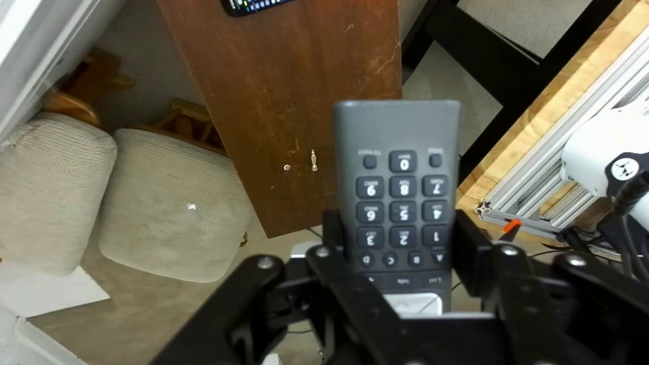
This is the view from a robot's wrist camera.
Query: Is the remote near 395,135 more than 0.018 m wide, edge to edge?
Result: Yep.
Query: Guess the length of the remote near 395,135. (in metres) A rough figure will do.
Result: Around 0.08 m.
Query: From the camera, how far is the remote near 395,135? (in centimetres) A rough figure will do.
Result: Around 14 cm.
